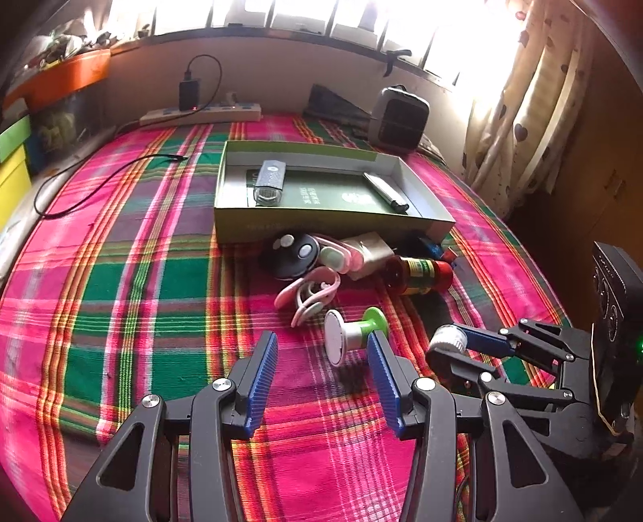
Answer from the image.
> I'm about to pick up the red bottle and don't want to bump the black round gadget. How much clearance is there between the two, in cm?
5.8
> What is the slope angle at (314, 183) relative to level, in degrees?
1
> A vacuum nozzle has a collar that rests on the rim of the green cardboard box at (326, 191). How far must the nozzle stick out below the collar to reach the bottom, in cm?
3.4
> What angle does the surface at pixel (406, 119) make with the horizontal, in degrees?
85
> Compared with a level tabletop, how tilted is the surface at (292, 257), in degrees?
30
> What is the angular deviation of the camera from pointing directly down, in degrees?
45
